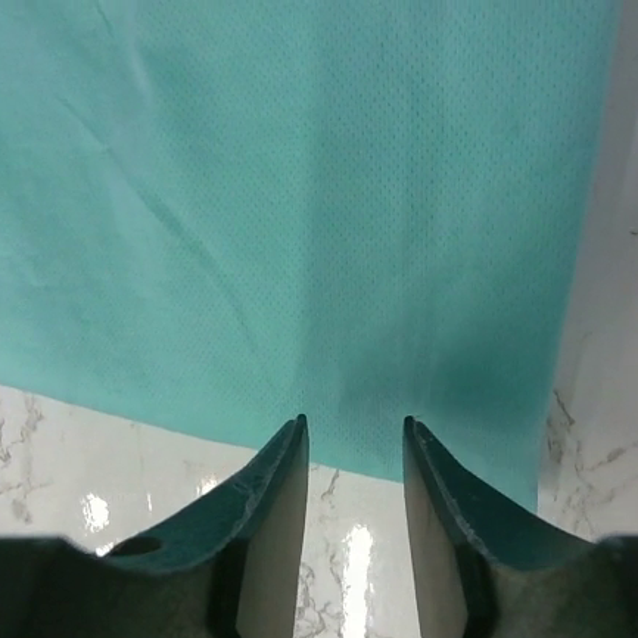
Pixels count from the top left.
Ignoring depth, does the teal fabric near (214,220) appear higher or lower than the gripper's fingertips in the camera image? higher
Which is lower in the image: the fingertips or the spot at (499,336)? the fingertips
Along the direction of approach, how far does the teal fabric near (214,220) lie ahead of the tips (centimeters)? 4.6 centimeters
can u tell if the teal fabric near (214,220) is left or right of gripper left
